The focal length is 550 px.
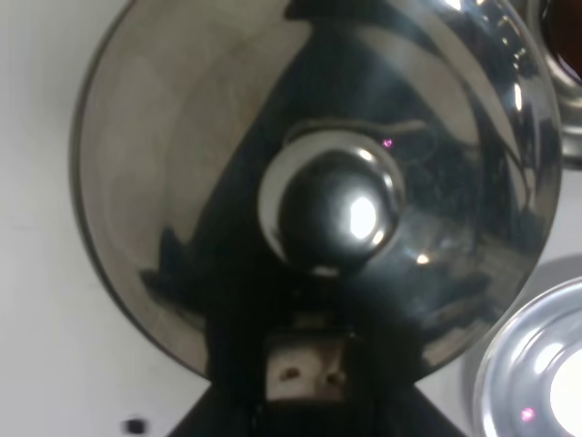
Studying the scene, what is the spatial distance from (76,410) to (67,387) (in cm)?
1.1

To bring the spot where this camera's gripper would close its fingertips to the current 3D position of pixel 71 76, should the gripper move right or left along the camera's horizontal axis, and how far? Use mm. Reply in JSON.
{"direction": "left", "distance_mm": 99}

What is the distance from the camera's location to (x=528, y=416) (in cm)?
22.6

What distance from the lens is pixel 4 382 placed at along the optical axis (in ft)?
0.859

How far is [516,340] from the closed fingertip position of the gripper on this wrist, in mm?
133

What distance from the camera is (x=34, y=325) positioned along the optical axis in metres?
0.258

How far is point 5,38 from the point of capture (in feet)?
0.796

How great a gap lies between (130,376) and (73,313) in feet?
0.128

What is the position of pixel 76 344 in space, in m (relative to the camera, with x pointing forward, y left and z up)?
(0.256, 0.100, -0.057)

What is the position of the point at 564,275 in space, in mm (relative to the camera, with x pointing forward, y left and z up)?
(218, -105, -21)

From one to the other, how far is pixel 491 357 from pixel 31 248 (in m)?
0.207

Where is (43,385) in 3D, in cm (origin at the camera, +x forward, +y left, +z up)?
(26.0, 11.8, -7.7)

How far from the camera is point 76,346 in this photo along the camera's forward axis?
25.6cm

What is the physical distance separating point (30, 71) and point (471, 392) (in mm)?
231

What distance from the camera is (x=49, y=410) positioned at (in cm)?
26.1

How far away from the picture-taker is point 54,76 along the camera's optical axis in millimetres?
239

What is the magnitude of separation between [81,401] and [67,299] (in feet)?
0.159

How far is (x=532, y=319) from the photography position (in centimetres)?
22.2

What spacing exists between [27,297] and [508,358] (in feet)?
0.701

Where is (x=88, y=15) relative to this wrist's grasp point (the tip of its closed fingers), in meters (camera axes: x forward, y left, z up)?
(0.111, 0.091, 0.117)

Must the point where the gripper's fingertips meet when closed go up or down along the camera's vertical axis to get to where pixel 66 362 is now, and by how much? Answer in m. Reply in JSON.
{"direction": "down", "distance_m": 0.035}

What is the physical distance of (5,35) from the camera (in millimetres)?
243
